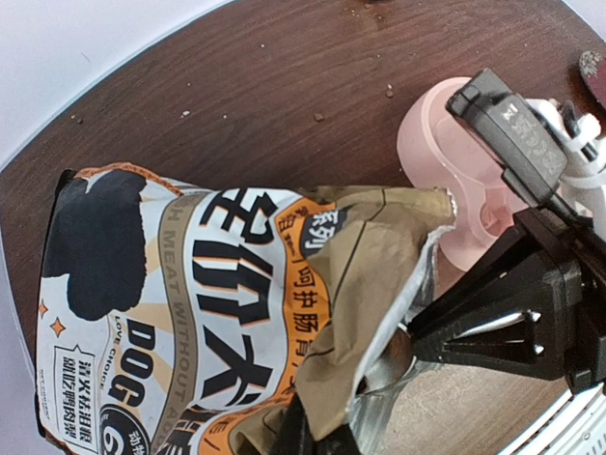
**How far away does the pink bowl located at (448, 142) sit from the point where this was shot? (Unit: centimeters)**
Approximately 32.4 cm

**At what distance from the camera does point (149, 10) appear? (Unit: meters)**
Approximately 0.387 m

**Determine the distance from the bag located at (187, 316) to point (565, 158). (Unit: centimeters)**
Approximately 20.9 cm

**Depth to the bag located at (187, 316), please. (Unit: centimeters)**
Approximately 18.6 cm

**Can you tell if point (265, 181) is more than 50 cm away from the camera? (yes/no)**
No

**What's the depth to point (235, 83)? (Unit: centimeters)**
Approximately 37.9 cm

